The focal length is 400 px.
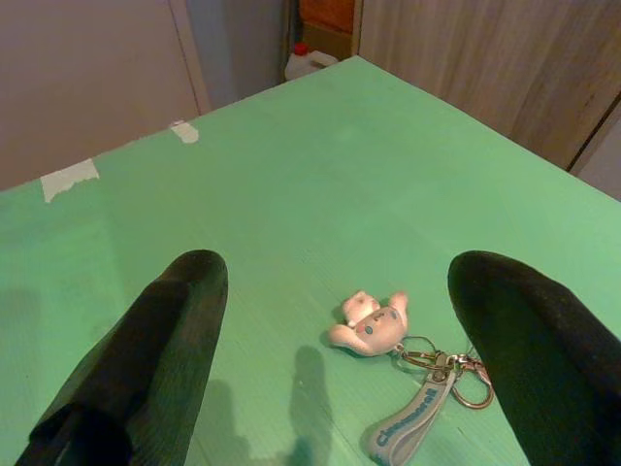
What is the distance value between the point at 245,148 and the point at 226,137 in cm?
2.7

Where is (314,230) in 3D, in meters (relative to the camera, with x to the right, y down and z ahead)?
(0.000, -0.002, 0.319)

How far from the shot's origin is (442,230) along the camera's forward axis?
318mm

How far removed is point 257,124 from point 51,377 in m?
0.278

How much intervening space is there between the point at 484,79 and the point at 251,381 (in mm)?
718

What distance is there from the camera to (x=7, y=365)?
25.4cm

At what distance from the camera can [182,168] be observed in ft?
1.209

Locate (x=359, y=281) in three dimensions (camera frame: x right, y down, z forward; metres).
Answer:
(0.032, 0.035, 0.287)

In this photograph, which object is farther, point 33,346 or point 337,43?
point 337,43

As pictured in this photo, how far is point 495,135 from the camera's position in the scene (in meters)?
0.393

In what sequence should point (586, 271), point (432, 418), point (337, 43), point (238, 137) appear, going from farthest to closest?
point (337, 43)
point (238, 137)
point (586, 271)
point (432, 418)

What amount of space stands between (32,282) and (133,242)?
75mm

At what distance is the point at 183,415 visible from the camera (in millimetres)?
70

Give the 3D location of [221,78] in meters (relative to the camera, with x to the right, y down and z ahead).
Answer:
(-0.222, -0.367, 0.933)

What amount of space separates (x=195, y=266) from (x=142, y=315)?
0.072ft

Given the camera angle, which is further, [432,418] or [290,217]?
[290,217]

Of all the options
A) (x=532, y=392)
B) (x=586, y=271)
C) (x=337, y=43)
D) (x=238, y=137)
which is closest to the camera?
(x=532, y=392)

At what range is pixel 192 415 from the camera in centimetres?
7.5

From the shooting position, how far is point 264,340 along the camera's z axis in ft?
0.854

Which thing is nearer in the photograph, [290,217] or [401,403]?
[401,403]

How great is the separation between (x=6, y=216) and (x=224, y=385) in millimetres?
252

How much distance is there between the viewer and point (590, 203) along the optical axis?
1.101 ft

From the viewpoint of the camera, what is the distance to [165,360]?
6.1 centimetres
